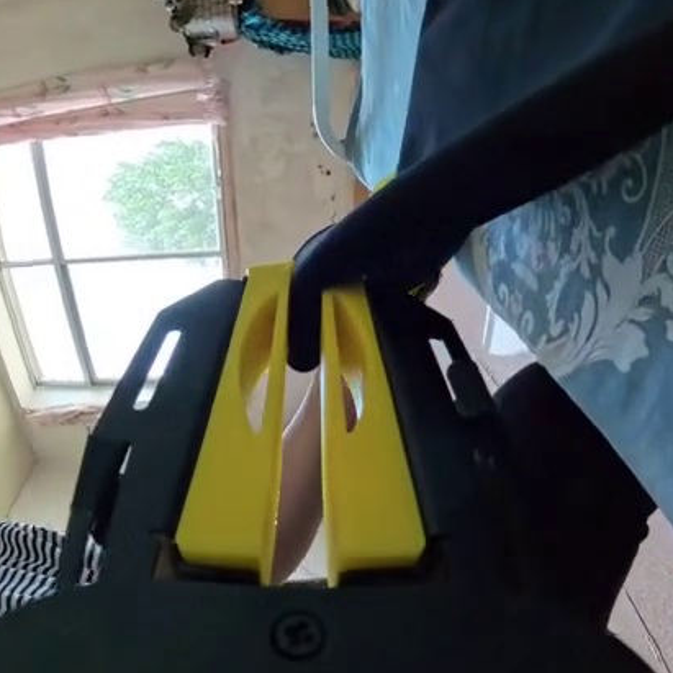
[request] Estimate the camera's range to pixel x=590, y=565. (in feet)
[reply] 1.2
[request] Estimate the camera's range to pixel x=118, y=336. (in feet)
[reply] 15.0
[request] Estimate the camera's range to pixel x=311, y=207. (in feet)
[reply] 12.6
